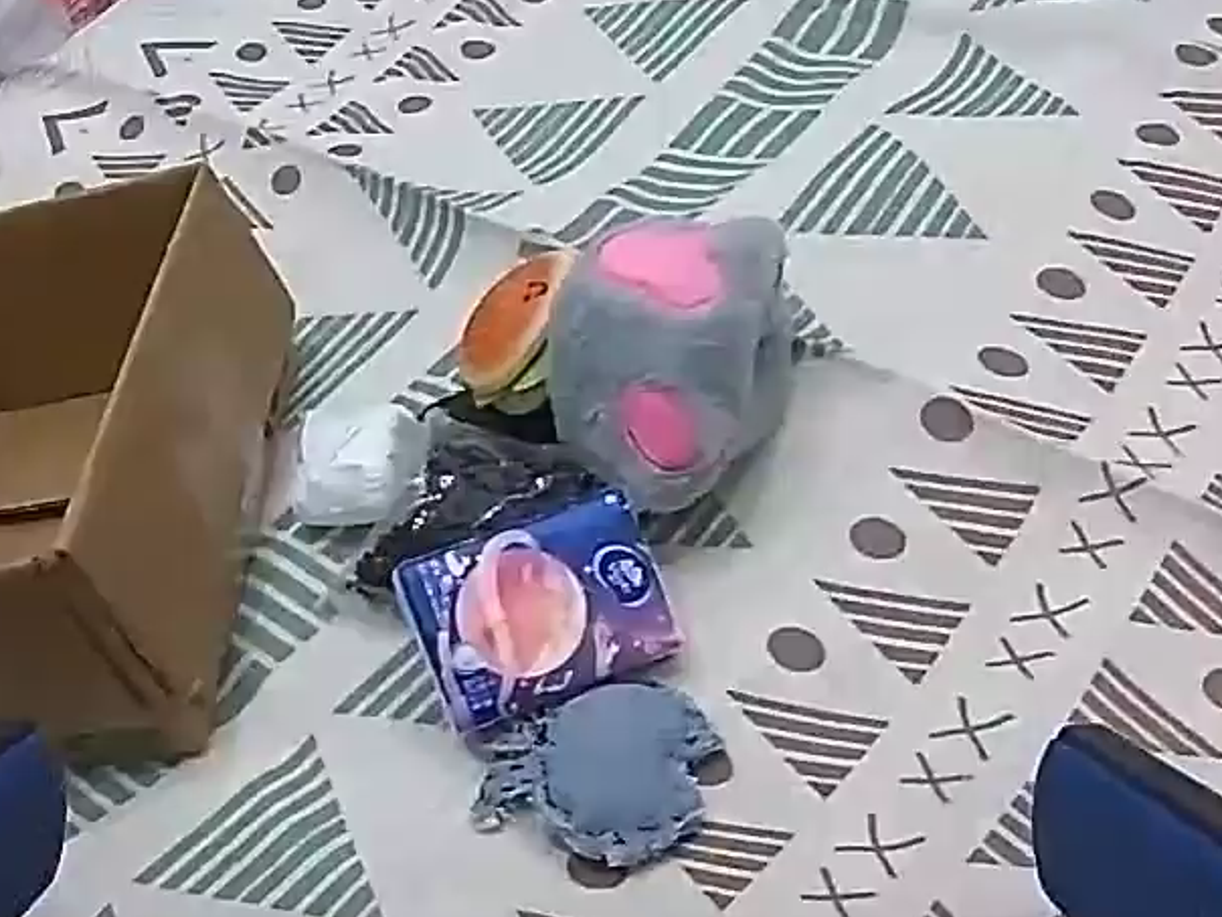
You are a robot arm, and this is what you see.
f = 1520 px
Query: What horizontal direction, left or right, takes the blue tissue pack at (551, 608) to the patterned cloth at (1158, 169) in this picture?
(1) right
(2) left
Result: 1
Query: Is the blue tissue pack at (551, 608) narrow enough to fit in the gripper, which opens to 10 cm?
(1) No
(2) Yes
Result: 2
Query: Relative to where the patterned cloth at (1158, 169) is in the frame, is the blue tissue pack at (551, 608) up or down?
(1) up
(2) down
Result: 2
